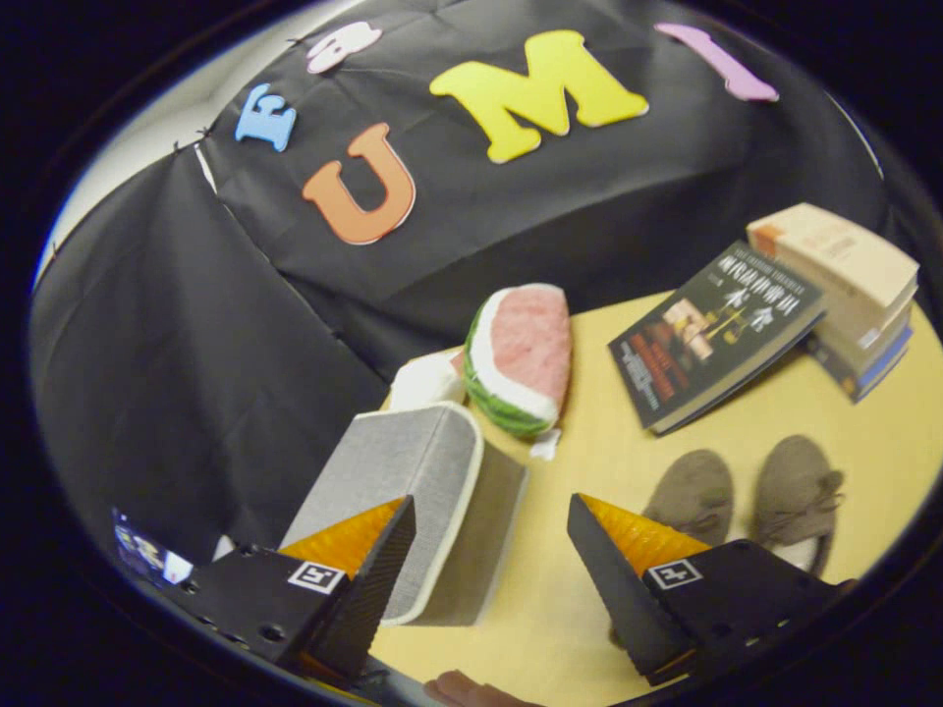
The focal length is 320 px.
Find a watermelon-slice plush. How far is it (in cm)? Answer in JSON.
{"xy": [516, 366], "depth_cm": 39.3}
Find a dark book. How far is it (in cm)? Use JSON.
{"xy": [743, 310], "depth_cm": 27.8}
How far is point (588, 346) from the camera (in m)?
0.524
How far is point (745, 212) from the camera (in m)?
0.423
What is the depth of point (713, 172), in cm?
39.2
